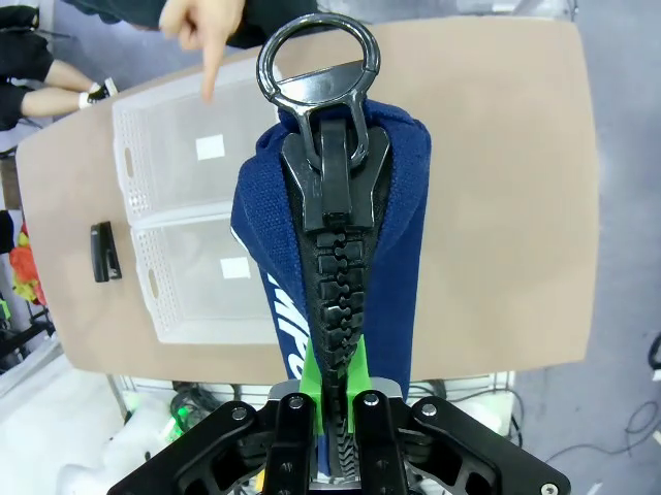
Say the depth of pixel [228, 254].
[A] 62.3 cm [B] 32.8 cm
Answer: [A]
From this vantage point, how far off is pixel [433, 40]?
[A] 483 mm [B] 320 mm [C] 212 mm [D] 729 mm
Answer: [A]
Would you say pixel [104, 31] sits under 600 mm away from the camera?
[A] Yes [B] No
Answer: [B]
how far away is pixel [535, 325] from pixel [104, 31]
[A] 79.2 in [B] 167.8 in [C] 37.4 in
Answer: [A]
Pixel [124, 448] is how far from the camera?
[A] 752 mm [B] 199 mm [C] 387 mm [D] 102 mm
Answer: [A]
